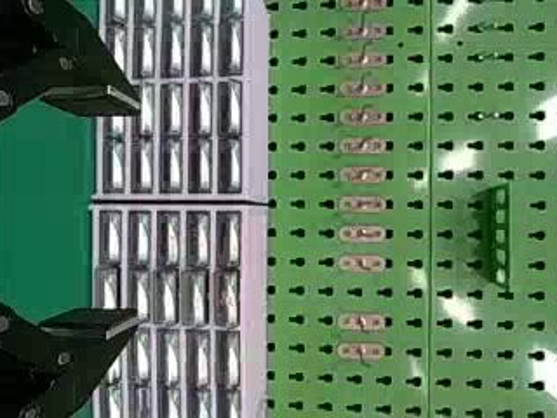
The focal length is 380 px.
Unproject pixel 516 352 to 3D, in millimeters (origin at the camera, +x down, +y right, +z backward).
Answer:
(237, 392, -587)

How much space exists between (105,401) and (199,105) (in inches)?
16.74

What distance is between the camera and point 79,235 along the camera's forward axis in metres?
0.52

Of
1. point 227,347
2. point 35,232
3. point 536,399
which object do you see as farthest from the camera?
point 536,399

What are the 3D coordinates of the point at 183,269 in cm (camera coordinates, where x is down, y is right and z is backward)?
(8.1, -12.6, -51.3)

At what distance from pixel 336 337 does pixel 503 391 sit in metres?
0.29

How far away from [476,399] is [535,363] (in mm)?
114

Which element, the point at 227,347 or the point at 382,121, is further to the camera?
the point at 382,121

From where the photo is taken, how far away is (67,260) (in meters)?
0.50

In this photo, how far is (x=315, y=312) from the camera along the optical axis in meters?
0.64

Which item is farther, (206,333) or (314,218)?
(314,218)

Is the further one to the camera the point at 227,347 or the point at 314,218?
the point at 314,218

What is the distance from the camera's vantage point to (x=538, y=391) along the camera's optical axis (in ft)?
1.90

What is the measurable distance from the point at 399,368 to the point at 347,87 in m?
0.49

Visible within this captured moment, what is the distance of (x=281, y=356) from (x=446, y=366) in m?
0.28

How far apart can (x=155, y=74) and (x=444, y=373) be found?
64.8 cm

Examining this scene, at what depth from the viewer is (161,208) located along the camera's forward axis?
0.52 meters

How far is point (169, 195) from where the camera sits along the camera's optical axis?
52.7cm

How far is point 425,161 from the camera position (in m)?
0.62

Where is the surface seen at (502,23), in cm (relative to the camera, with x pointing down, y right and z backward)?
(-31.2, 37.5, -60.3)

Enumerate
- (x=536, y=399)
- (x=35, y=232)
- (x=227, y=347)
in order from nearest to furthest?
(x=35, y=232)
(x=227, y=347)
(x=536, y=399)

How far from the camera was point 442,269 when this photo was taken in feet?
2.00

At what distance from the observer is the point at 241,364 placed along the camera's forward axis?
1.650 ft
